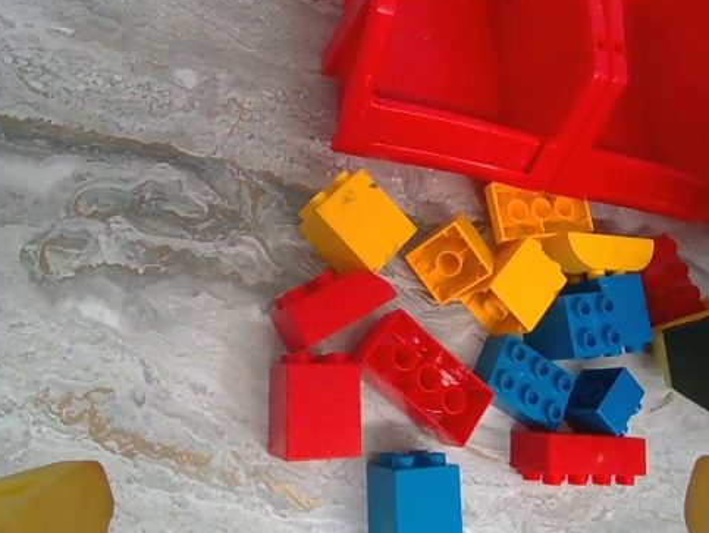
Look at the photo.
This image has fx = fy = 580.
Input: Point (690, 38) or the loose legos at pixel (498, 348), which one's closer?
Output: Going with the loose legos at pixel (498, 348).
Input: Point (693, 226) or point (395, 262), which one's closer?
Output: Going with point (395, 262).
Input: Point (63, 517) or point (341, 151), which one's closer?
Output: Going with point (63, 517).
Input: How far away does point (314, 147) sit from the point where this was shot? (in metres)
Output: Around 0.292m.
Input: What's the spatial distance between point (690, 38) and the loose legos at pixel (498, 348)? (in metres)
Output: approx 0.246m
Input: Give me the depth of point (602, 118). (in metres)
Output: It's 0.281m away.
